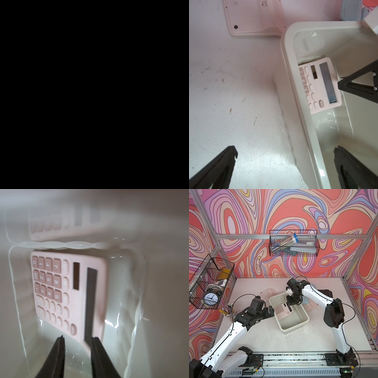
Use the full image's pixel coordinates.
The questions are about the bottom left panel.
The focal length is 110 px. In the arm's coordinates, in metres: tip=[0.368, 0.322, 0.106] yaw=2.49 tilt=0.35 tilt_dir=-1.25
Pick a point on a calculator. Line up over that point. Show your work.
Calculator: at (69, 291)
Going straight down, the gripper lands at: (96, 300)
Error right in the picture ≈ -0.025 m
Error up in the picture ≈ 0.031 m
Picture right, in the arm's axes = (cos(yaw), sin(yaw)) = (cos(2.49), sin(2.49)) = (-0.795, 0.606)
Picture up, in the arm's axes = (-sin(yaw), cos(yaw)) = (-0.606, -0.795)
Move = error right * picture right + error up * picture up = -0.025 * (-0.795, 0.606) + 0.031 * (-0.606, -0.795) = (0.001, -0.040) m
New position = tip + move = (0.368, 0.322) + (0.001, -0.040) = (0.369, 0.282) m
Distance to move = sqrt(0.001^2 + (-0.040)^2) = 0.040 m
Lined up before moving (within 0.02 m)? 0.040 >= 0.02, so no
